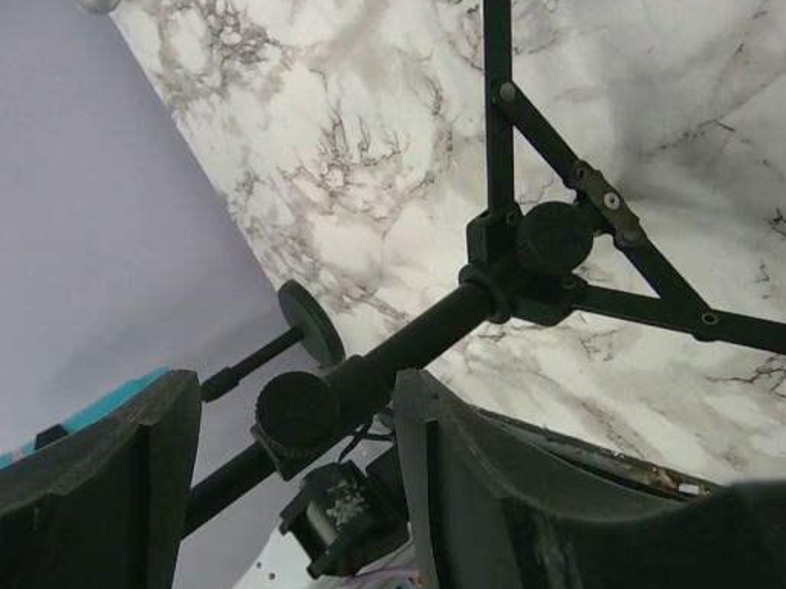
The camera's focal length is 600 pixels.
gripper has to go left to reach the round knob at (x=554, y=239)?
No
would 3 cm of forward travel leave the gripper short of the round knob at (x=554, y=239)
Yes
